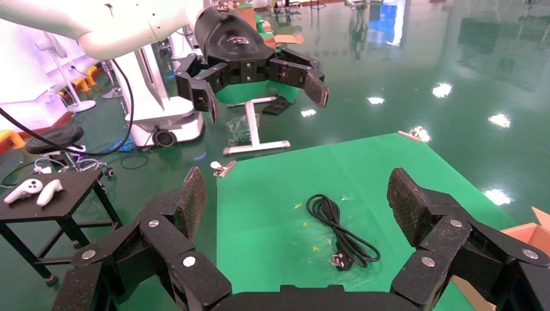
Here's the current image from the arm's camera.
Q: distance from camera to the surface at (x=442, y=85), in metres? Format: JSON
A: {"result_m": 2.479}
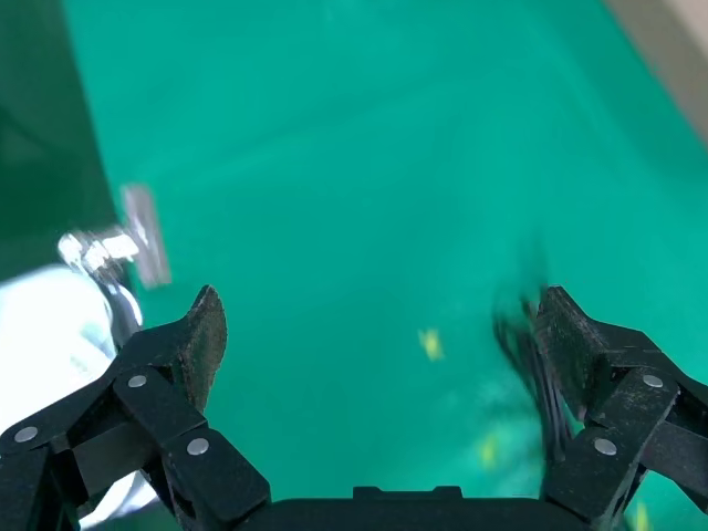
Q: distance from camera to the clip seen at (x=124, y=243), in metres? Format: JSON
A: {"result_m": 0.321}
